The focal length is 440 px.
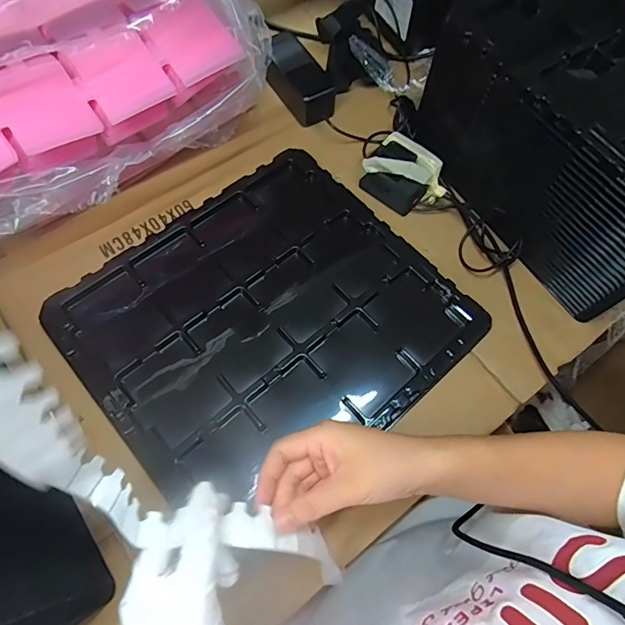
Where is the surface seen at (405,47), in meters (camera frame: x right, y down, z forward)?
(0.138, -0.395, 0.657)

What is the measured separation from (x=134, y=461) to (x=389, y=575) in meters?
0.267

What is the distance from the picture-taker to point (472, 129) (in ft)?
1.688

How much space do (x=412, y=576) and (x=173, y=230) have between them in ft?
1.445

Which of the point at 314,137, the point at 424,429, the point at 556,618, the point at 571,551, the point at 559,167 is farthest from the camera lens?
the point at 314,137

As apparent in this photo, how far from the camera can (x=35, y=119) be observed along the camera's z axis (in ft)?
1.365

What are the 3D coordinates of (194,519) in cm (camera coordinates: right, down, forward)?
(-8.2, 14.4, 30.8)

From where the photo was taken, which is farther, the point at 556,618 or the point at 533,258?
the point at 533,258

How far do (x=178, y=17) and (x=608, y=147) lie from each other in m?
0.426

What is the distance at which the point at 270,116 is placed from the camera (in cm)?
61.8

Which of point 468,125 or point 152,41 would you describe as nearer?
point 152,41

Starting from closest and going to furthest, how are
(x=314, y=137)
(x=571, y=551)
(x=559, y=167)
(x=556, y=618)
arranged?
(x=556, y=618), (x=571, y=551), (x=559, y=167), (x=314, y=137)

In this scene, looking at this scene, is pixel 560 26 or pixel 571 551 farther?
pixel 560 26

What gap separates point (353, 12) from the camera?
0.633 m

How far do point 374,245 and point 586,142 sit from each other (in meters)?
0.230

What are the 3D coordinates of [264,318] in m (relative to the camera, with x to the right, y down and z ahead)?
(-0.053, 0.006, 0.486)

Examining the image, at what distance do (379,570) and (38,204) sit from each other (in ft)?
1.622

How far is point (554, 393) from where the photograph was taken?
1142mm

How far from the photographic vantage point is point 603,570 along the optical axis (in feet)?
0.846

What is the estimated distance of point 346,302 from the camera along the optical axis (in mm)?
499

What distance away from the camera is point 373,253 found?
526mm

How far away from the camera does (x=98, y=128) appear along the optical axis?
43.3 centimetres

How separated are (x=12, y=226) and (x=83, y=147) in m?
0.105
